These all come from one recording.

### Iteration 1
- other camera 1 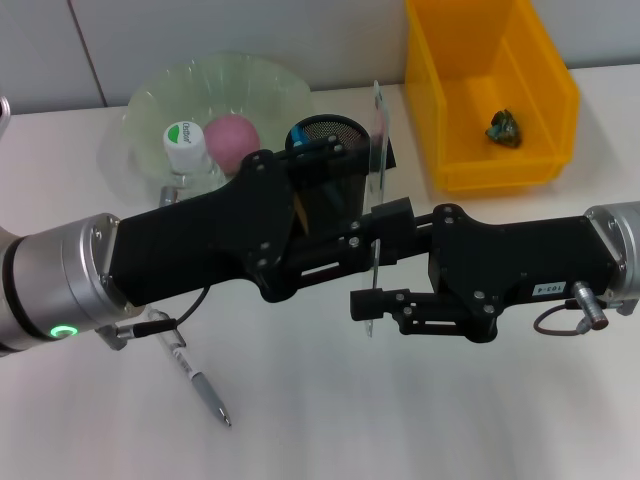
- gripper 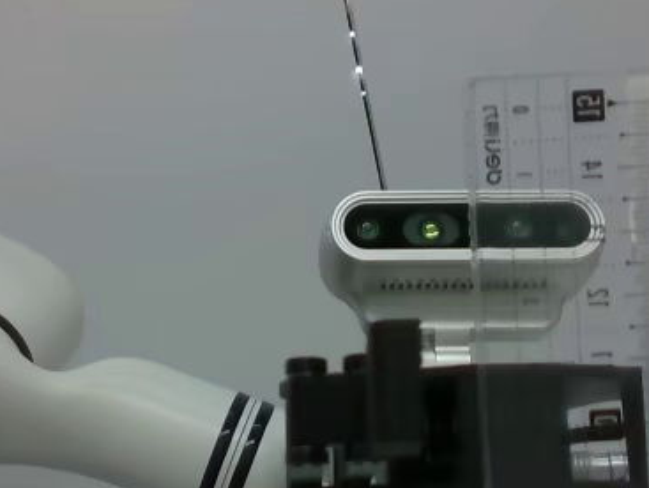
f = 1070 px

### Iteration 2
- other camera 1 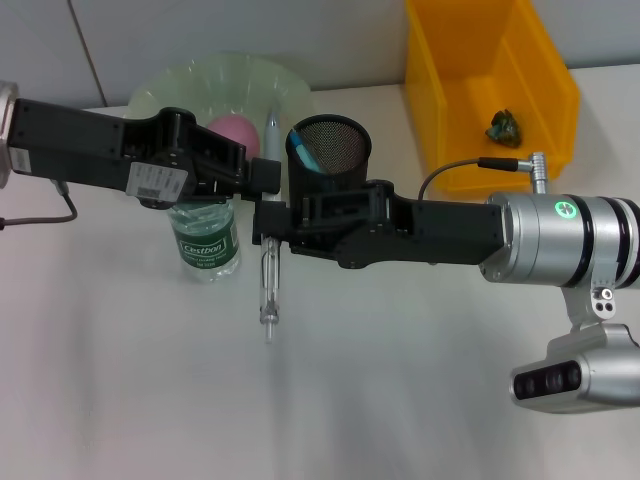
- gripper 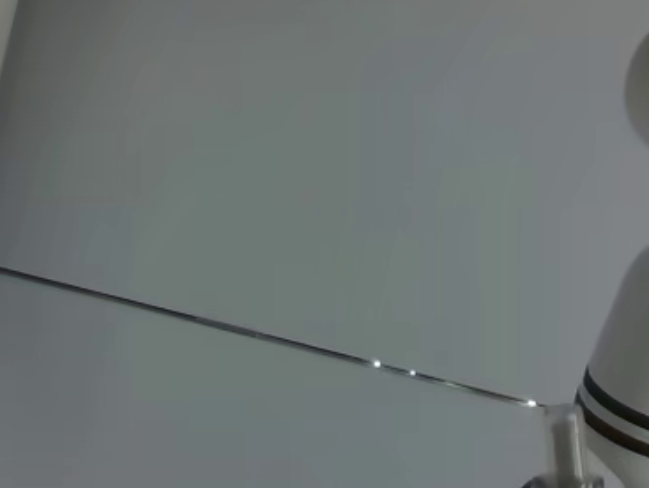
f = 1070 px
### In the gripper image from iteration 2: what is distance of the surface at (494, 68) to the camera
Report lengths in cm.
roughly 74.9 centimetres

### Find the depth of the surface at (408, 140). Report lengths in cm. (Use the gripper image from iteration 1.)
roughly 80.6 centimetres

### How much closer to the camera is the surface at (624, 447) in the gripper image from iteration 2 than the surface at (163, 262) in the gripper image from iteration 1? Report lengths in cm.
33.5 centimetres

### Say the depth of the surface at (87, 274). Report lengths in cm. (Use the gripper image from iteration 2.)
roughly 73.3 centimetres

